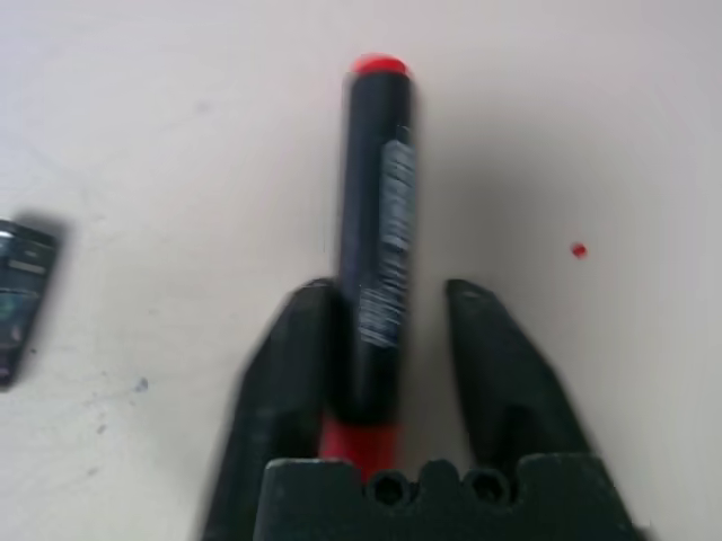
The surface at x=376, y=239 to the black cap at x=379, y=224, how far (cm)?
Roughly 0.4 cm.
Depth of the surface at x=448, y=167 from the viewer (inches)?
Roughly 5.0 in.
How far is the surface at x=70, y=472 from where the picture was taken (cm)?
Roughly 11.0 cm.
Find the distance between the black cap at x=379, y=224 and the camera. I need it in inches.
Roughly 4.2 in.
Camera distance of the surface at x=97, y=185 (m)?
Roughly 0.118 m.
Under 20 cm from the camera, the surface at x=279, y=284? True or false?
True.
